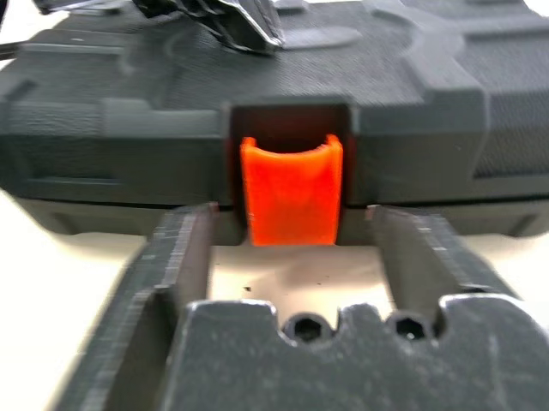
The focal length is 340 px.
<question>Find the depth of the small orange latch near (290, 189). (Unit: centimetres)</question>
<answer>9.8</answer>
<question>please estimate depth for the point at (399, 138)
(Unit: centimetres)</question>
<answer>9.3</answer>
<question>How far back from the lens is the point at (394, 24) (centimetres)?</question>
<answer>14.1</answer>
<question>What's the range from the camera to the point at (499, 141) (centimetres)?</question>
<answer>9.5</answer>
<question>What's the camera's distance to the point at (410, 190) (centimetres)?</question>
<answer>10.5</answer>
